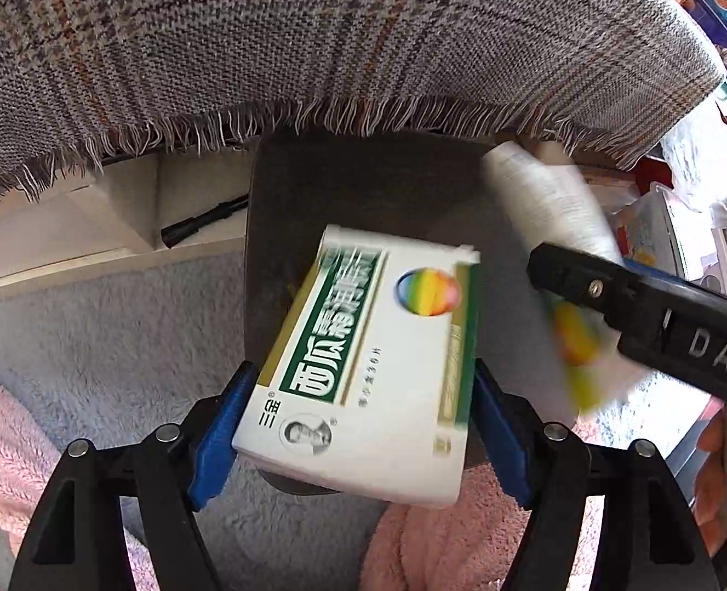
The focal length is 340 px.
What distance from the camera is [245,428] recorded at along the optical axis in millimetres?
86

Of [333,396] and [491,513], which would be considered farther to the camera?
[491,513]

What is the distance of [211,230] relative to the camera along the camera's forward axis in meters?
0.32

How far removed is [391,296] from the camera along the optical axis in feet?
0.37

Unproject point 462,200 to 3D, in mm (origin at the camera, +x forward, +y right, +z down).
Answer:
(178, 56, -53)

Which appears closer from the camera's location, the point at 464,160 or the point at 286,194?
the point at 286,194

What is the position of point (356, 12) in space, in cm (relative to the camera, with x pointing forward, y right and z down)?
(8.9, -0.3, -10.1)

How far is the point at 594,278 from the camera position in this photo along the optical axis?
0.09 metres

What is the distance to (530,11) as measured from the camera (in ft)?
0.29

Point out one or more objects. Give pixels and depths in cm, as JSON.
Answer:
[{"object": "plaid fringed cloth", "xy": [309, 18], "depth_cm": 8.8}, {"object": "dark bin", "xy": [331, 188], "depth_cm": 16.1}]

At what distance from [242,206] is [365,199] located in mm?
210

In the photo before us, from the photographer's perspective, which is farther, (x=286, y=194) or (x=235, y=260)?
(x=235, y=260)

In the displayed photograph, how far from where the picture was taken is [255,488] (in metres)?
0.32

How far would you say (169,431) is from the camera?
0.229 feet

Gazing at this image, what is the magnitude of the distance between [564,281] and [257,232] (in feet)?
0.43

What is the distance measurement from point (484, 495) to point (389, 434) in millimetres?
245

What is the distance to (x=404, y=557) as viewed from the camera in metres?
0.28

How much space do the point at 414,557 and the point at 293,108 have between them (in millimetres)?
390
